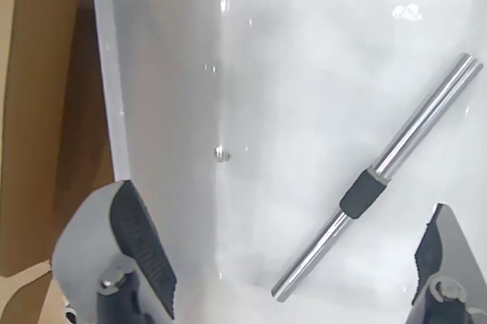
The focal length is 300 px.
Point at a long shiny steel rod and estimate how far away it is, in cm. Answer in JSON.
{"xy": [466, 69], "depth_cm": 18.0}
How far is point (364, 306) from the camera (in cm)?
26.7
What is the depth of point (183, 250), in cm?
22.6
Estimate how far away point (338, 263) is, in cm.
25.9
